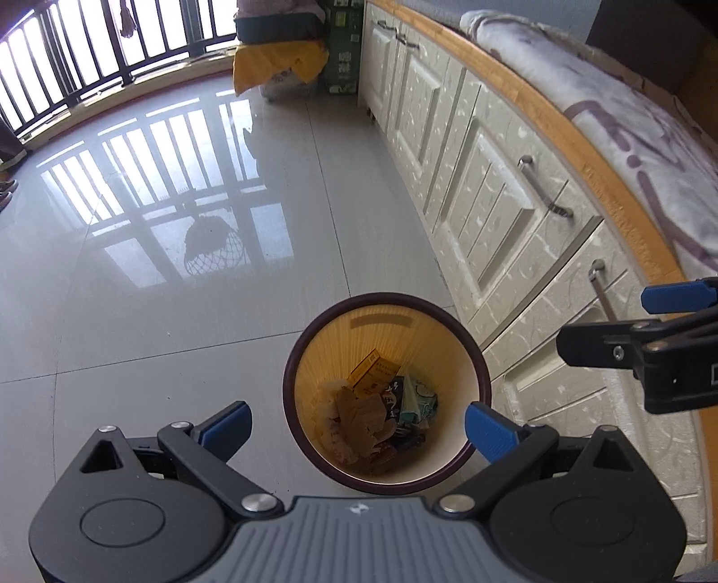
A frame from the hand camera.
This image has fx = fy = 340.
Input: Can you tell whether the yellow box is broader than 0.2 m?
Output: no
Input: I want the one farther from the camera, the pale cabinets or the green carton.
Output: the green carton
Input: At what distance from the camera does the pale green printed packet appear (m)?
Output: ~0.512 m
